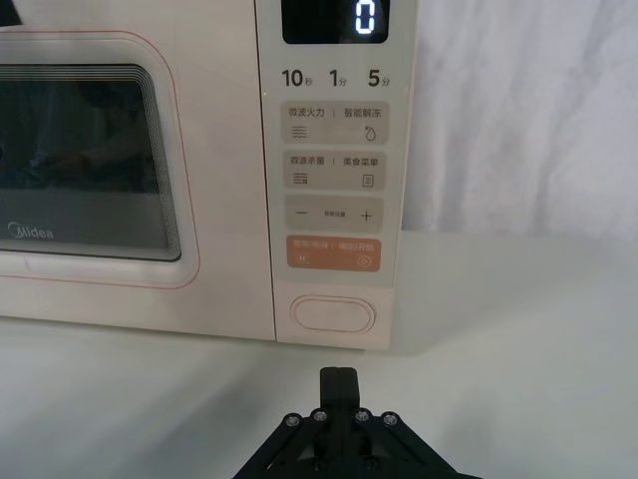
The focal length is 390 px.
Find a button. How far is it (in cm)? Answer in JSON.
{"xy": [332, 314], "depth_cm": 26.4}
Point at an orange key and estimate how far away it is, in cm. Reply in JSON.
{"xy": [332, 252], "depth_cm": 24.3}
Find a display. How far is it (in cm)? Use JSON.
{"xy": [334, 18], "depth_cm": 18.9}
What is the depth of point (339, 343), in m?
0.275
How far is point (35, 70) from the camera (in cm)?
22.4
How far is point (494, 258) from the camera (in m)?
0.424
